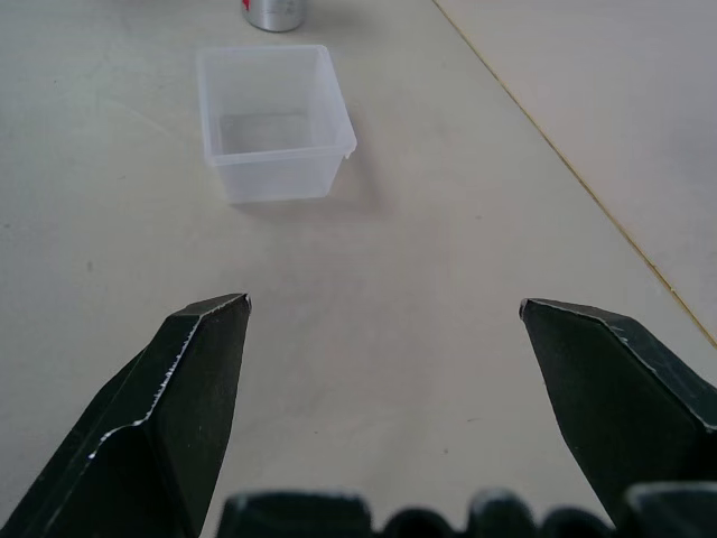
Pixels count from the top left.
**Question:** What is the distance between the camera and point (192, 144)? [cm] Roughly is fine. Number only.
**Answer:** 29

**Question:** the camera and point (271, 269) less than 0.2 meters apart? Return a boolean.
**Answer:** False

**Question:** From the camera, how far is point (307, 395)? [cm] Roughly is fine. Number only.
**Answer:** 21

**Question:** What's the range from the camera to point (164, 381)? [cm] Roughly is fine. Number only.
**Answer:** 6

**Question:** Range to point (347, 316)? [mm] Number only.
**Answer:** 242

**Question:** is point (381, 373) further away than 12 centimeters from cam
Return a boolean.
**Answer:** True

